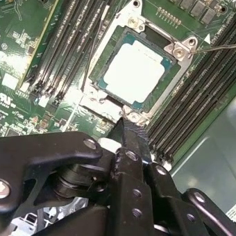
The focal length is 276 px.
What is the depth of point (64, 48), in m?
0.241
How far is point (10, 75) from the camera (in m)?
0.259
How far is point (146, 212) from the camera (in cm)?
8.8
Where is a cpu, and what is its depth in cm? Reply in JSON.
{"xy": [131, 73], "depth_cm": 24.2}
